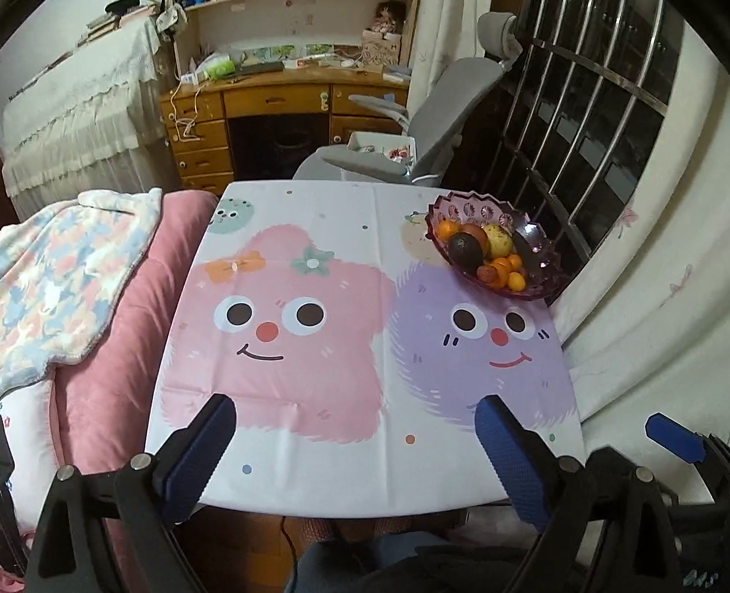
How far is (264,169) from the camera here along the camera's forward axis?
5.566 ft

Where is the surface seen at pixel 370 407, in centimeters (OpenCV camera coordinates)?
(0.8, 14.6, 38.7)

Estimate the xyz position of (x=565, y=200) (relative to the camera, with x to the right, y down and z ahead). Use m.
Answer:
(0.507, -0.249, 0.632)

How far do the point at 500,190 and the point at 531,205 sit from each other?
20.4cm

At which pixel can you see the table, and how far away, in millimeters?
(334, 454), 344 millimeters

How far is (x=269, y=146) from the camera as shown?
162.6 cm

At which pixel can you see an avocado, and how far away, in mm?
[465,248], 470 mm

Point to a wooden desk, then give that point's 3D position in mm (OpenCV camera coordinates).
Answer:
(254,105), at (-483, -868, 1127)

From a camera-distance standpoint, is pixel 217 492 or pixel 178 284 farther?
pixel 178 284

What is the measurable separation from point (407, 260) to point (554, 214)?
1.484 feet

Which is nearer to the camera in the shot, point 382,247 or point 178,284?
point 382,247

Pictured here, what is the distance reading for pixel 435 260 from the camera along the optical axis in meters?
0.556

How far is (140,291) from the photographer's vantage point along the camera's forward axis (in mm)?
601

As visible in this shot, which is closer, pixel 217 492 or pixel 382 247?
pixel 217 492

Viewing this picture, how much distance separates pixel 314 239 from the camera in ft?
1.831

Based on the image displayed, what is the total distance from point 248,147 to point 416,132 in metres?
0.989

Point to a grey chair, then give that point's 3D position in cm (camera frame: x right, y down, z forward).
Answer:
[434, 120], at (21.2, -53.3, 80.7)

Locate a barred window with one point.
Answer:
(593, 100)

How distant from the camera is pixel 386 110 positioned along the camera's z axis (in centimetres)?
106.8

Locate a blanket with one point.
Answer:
[44,285]

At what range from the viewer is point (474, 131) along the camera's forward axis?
0.984m

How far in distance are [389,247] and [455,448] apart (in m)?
0.362

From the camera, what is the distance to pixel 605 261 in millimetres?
352
